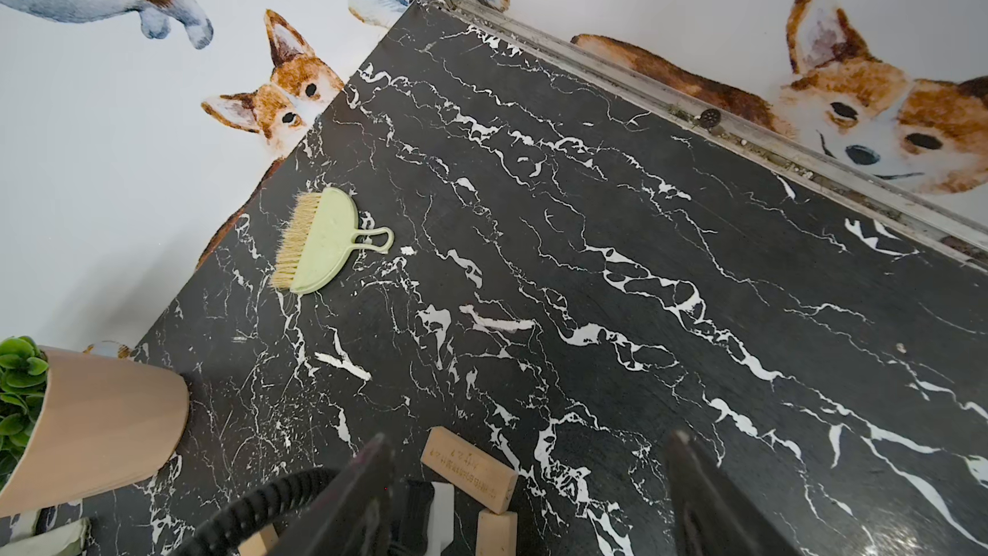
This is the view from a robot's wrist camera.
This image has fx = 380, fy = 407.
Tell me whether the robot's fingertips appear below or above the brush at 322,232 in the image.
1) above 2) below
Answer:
2
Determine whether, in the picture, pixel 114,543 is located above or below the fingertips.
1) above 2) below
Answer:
2
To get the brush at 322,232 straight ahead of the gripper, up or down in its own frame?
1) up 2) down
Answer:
2
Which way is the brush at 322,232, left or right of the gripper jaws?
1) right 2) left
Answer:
2
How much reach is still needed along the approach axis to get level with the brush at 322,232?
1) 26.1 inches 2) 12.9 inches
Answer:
2
